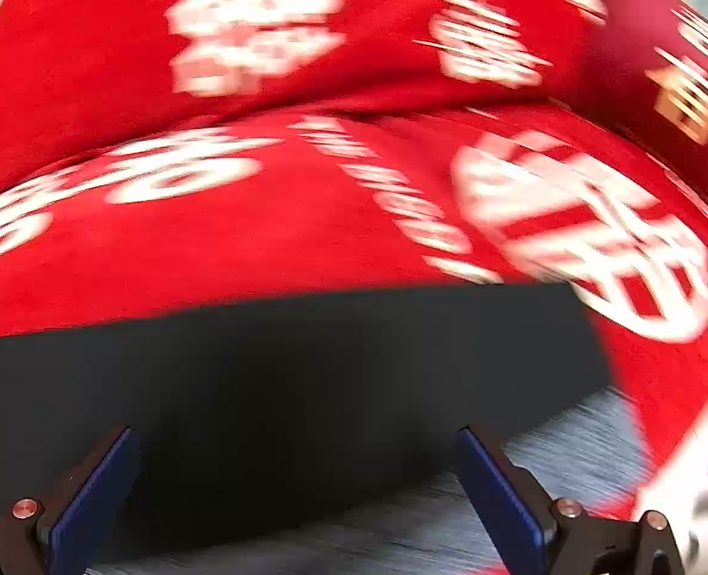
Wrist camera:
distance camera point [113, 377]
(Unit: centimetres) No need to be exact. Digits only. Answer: 15
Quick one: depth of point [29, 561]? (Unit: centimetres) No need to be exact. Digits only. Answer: 3
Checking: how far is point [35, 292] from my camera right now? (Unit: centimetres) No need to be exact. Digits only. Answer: 19
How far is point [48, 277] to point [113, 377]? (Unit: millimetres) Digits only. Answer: 121
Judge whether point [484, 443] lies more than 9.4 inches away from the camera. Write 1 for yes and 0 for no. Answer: 0
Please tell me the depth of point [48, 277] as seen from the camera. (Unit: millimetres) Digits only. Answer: 196
